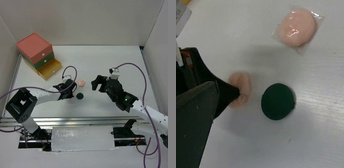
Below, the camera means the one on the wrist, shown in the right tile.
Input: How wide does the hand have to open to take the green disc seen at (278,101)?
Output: ~5.3 cm.
